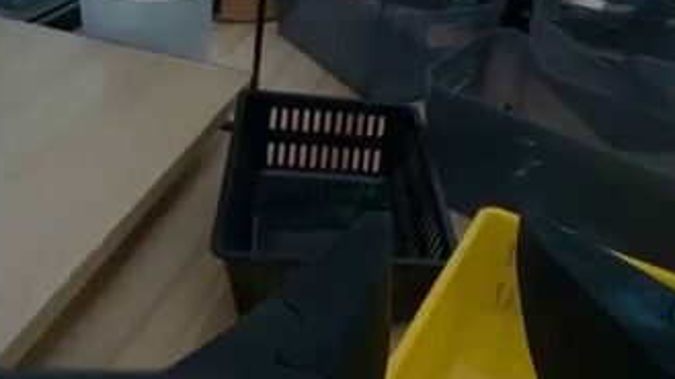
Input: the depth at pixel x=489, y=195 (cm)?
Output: 41.9 centimeters.
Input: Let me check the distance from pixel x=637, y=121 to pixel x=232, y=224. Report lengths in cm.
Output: 25.2 centimeters.
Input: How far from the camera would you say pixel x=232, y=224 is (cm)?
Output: 33.0 centimeters.
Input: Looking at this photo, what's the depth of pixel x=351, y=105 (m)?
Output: 0.413 meters.
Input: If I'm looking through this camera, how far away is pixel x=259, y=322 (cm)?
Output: 7.0 centimeters.
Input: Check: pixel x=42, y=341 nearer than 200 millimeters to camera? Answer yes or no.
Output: No.
